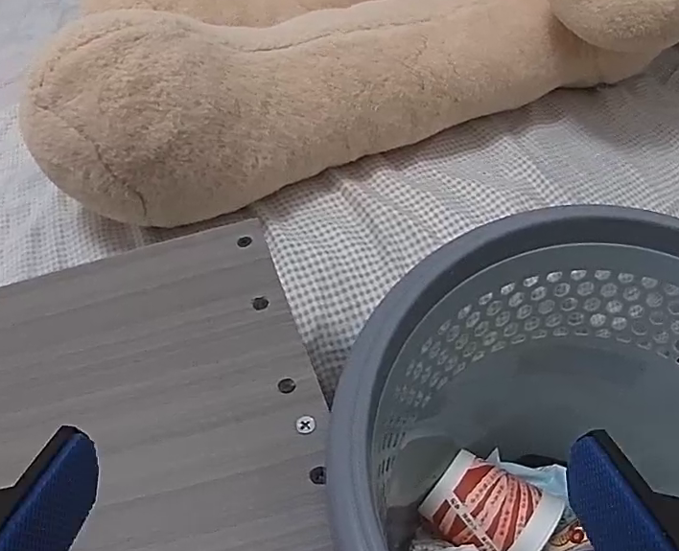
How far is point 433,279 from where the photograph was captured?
25.8cm

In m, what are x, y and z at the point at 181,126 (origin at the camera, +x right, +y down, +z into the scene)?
(-0.106, -0.100, 0.379)

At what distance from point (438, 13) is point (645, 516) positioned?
52.2cm

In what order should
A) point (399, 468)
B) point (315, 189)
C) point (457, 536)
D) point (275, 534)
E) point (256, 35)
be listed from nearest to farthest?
point (275, 534)
point (399, 468)
point (457, 536)
point (256, 35)
point (315, 189)

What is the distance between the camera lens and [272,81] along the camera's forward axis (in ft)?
1.457

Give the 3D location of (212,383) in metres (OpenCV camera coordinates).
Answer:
(-0.057, 0.049, 0.259)

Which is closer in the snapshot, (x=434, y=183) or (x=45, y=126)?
(x=45, y=126)

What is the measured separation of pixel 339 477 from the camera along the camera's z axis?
0.651 feet

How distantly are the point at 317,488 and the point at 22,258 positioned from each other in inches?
14.74

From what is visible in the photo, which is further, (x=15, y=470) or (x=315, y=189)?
(x=315, y=189)

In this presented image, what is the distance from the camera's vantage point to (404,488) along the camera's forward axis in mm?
338

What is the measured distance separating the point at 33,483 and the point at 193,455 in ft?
0.511

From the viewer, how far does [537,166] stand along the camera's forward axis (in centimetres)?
53.3

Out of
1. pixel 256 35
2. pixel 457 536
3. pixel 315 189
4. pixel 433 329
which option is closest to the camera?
pixel 433 329

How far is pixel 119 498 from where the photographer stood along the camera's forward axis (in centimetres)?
21.9

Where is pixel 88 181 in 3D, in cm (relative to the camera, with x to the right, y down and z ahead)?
(-17.7, -6.6, 38.5)

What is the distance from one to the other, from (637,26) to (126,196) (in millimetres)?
445

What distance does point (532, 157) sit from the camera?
1.807 feet

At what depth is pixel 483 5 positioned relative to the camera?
20.83 inches

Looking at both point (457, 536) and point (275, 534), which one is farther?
point (457, 536)

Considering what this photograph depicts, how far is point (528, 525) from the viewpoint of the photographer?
0.331m

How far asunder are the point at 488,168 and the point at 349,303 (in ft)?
0.670

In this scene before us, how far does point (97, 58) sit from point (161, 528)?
295 mm
